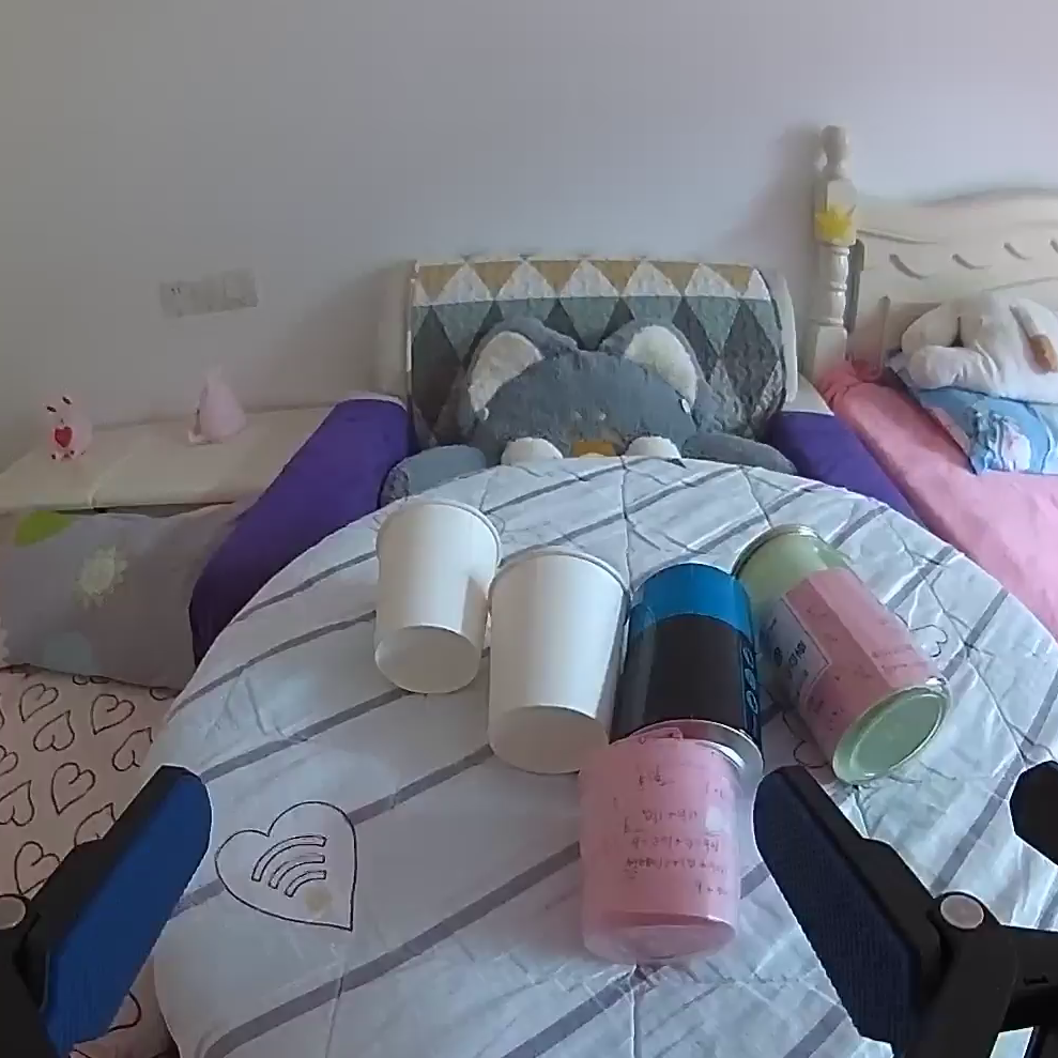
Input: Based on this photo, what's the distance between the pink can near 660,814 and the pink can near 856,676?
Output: About 0.116 metres
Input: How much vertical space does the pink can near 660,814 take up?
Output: About 0.059 metres
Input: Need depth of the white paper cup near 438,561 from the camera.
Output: About 0.334 metres
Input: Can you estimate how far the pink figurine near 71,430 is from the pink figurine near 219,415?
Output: About 0.443 metres
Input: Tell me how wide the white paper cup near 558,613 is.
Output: About 0.055 metres
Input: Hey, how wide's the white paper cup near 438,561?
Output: About 0.055 metres
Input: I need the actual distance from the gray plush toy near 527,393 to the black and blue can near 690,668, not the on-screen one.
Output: About 0.794 metres
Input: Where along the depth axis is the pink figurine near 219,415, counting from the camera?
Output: About 1.282 metres
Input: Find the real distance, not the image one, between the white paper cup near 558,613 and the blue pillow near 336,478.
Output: About 0.656 metres
